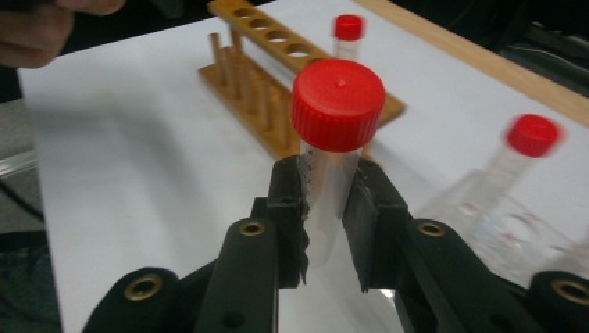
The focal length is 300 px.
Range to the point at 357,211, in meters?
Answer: 0.08
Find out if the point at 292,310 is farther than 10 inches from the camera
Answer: no
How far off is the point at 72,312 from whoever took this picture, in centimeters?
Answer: 20
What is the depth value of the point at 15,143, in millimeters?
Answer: 1209
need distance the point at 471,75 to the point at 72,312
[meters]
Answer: 0.48
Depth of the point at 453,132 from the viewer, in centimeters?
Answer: 32
